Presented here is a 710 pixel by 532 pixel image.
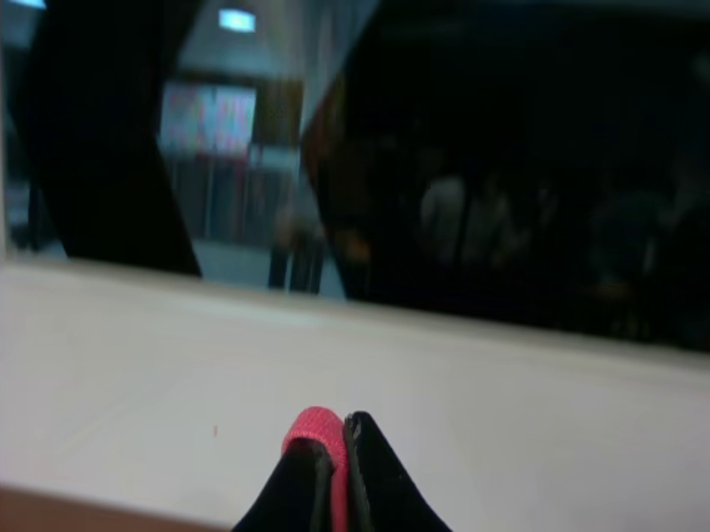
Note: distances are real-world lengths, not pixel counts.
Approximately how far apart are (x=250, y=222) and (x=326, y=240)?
0.342 feet

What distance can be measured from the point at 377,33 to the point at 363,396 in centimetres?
47.1

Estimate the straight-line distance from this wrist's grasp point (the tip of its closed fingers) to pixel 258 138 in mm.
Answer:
566

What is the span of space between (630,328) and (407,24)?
50.0cm

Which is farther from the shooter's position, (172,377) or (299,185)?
(172,377)

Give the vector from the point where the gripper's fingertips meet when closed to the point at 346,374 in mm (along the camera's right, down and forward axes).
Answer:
(-8, 116, 570)

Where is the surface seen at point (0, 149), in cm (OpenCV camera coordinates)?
(-47.3, -15.5, 61.9)

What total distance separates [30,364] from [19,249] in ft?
0.565

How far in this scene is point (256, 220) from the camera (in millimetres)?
642

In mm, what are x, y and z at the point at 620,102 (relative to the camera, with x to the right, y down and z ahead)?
(315, -194, 578)

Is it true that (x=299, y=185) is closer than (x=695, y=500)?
Yes

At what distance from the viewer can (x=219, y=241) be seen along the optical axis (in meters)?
0.653

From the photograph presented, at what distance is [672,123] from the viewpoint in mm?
584

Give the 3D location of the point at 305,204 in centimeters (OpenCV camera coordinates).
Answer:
(-6.6, -8.1, 63.4)

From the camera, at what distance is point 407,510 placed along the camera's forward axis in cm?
6.2

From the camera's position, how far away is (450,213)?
0.631m

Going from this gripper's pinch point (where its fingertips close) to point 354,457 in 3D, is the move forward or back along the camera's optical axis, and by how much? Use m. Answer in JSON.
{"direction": "back", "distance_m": 0.020}

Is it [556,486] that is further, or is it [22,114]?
[556,486]

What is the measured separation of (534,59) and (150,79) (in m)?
0.471

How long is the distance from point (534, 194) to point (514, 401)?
0.280 meters

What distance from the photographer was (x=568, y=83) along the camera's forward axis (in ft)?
1.882

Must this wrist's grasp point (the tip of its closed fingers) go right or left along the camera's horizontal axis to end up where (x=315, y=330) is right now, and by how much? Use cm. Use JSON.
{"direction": "left", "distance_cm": 5.0}

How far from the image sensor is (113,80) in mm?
600

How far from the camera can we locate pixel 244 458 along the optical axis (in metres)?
0.713

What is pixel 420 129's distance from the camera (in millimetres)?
599
